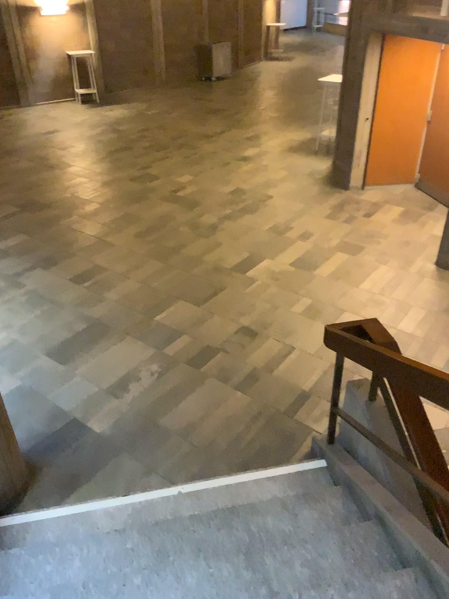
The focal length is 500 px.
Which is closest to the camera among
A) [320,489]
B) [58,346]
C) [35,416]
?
[320,489]

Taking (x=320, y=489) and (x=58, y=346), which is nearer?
(x=320, y=489)

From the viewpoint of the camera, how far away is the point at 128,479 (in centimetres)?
305

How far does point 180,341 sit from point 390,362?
2.45 meters

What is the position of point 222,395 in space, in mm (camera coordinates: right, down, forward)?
(-10, 772, 3746)

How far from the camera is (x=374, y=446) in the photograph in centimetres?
284

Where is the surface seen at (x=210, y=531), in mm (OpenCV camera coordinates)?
(-65, 1191, 2486)

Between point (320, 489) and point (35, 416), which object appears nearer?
point (320, 489)

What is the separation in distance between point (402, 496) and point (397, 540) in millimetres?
337

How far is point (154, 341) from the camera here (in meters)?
4.30

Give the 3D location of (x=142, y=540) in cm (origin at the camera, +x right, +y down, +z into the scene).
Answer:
(-40, 122, 245)

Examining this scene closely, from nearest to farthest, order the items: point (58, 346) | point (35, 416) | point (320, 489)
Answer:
point (320, 489)
point (35, 416)
point (58, 346)

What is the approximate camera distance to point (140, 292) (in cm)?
500

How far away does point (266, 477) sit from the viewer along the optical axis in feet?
9.69

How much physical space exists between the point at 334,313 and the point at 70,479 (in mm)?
2681

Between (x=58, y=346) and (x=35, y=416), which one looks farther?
(x=58, y=346)

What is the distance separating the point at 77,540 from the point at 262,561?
95 centimetres

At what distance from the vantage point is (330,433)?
3.01 m

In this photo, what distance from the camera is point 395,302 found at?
4.78 meters

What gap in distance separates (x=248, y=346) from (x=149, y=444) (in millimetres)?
1280

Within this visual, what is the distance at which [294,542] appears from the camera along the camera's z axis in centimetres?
231

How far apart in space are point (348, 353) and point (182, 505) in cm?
126

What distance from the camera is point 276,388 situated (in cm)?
380
